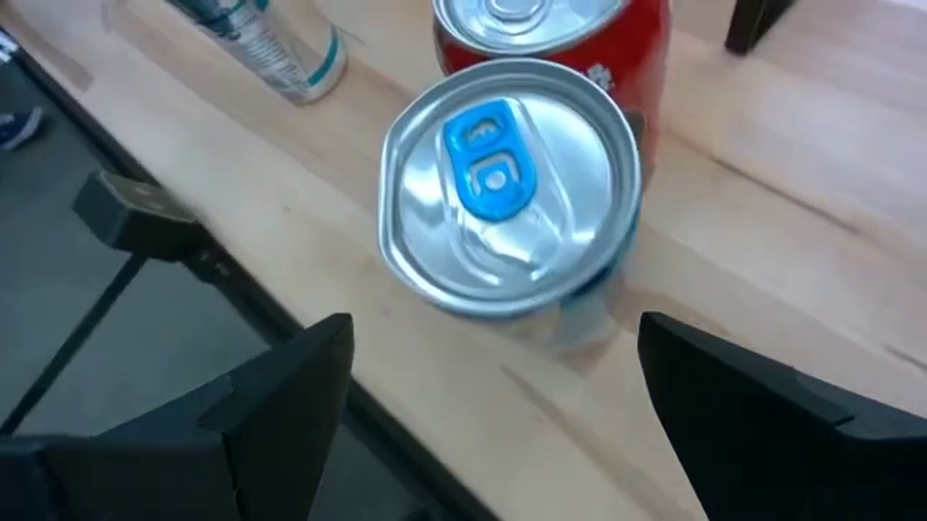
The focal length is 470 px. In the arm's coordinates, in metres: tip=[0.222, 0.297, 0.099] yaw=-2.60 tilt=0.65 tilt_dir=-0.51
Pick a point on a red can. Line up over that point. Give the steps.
Red can: at (558, 29)
Going straight down, the gripper lands at: (508, 337)
Error right in the picture: about 0.016 m
Error up in the picture: about 0.071 m
Picture right, in the arm's axes = (cos(yaw), sin(yaw)) = (cos(-2.60), sin(-2.60)) = (-0.857, -0.516)
Picture up, in the arm's axes = (-sin(yaw), cos(yaw)) = (0.516, -0.857)
Move = error right * picture right + error up * picture up = 0.016 * (-0.857, -0.516) + 0.071 * (0.516, -0.857) = (0.023, -0.069) m
New position = tip + move = (0.222, 0.297) + (0.023, -0.069) = (0.245, 0.228) m
Distance to move = sqrt(0.023^2 + (-0.069)^2) = 0.073 m
Already lined up (within 0.02 m)? 0.073 >= 0.02, so no
